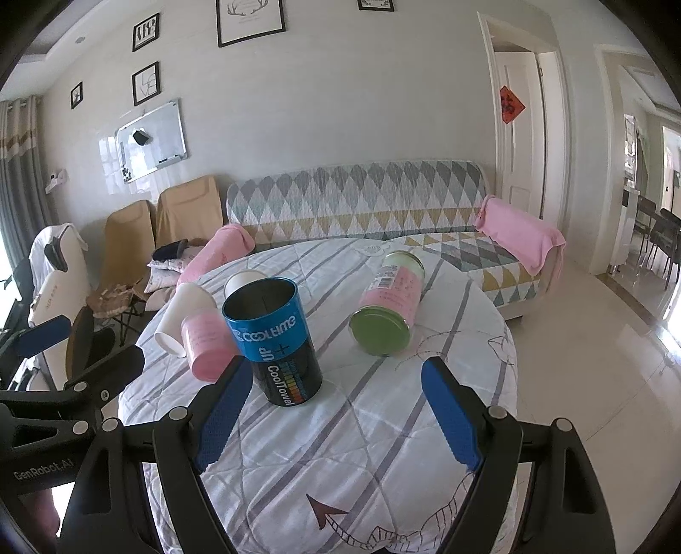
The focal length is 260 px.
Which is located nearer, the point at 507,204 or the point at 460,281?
the point at 460,281

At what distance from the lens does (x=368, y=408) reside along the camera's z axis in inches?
8.66

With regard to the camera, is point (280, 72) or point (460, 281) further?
point (280, 72)

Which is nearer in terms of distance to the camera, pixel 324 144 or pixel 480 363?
pixel 480 363

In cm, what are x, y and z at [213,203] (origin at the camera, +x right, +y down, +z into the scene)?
(-73.0, -52.7, 137.9)

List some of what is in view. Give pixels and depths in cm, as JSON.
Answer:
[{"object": "green lid", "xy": [387, 314], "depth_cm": 24.6}]

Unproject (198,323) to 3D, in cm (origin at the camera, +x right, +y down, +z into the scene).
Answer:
(-15.5, 3.5, 26.7)

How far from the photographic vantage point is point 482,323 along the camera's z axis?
29.0 cm

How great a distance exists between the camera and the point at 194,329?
10.26 inches

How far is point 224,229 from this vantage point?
4.278ft

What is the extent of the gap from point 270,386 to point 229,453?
0.250 ft

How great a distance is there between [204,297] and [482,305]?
0.380m

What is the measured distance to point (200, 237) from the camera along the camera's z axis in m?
1.452

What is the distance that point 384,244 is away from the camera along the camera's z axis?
518mm

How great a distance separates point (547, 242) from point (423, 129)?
986 millimetres

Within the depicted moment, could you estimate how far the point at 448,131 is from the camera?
1.340 meters

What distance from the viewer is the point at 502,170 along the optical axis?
1.468 m

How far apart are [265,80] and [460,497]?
176.8 centimetres
